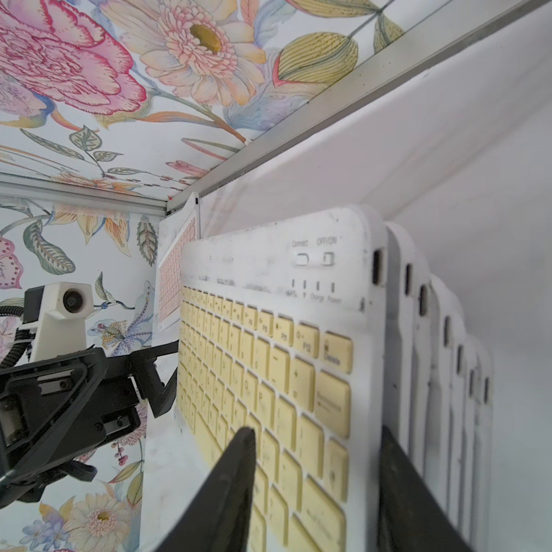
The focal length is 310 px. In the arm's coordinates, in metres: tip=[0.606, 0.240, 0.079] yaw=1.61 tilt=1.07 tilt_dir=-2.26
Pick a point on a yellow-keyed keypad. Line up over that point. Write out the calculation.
Yellow-keyed keypad: pixel (285, 367)
Spot straight below the gripper: (313, 447)
Gap right in the image ≈ -0.019 m
Gap up in the image ≈ 0.020 m
Image right, in the arm's axes = (cos(yaw), sin(yaw)) = (cos(1.61), sin(1.61)) = (-0.039, 0.999)
Image up, in the arm's axes = (-sin(yaw), cos(yaw)) = (-0.999, -0.039)
Move = gap right × image right + gap up × image up = -0.019 × (-0.039, 0.999) + 0.020 × (-0.999, -0.039) = (-0.019, -0.020) m
Target = tip + move = (0.606, 0.240) + (-0.019, -0.020) = (0.587, 0.220) m
Length of the move = √((-0.019)² + (-0.020)²) = 0.028 m
Lined up before the move (within 0.02 m)? 0.028 ≥ 0.02, so no
